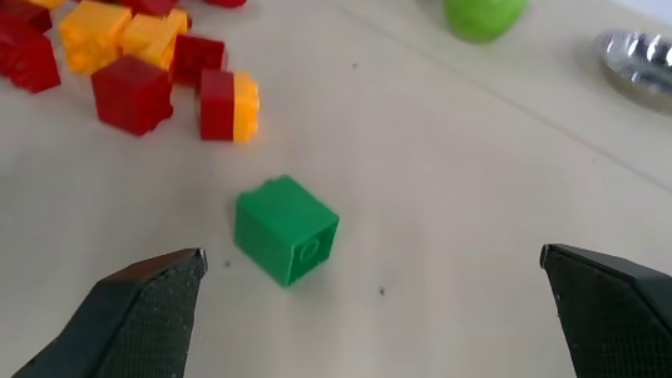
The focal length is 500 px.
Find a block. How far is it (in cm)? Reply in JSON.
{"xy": [285, 229], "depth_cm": 22.4}
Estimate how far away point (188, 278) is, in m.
0.093
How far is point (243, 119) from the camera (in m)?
0.297
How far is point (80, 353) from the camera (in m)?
0.062
